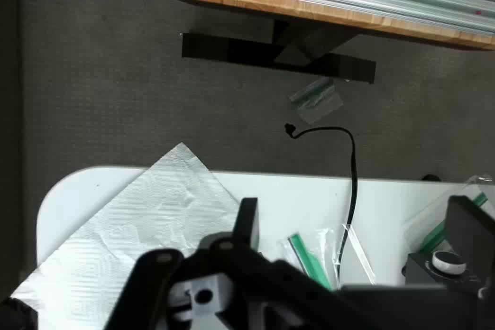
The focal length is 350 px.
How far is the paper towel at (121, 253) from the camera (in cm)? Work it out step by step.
Actual span ≈ 27.6 cm
Edges: (38, 322), (215, 177)
Span in the image = √((215 − 38)² + (322 − 177)²) = 229 px
Distance = focal length × actual span / span in the image = 350 × 27.6 / 229 = 42.2 cm
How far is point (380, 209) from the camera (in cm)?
51.3
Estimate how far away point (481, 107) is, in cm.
142.9
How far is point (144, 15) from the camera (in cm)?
112.2
